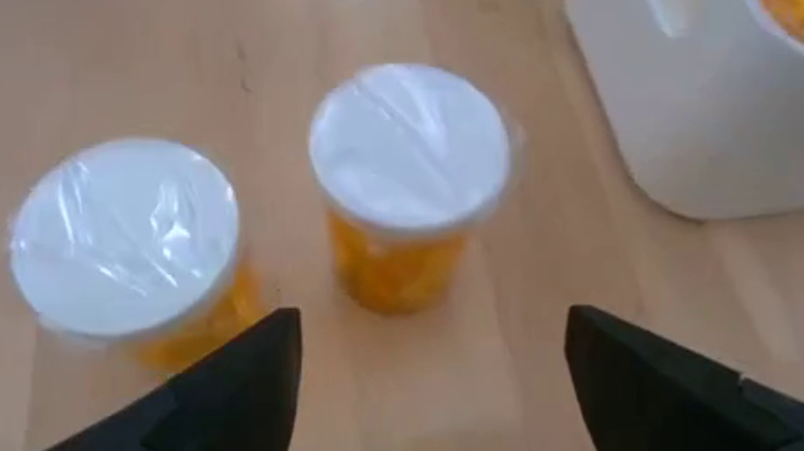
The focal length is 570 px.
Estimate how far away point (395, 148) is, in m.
0.125
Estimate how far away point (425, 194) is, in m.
0.122
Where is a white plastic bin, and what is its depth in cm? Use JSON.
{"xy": [759, 131], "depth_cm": 15.2}
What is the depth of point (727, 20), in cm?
14.0
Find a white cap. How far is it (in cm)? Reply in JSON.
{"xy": [124, 242], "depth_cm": 11.4}
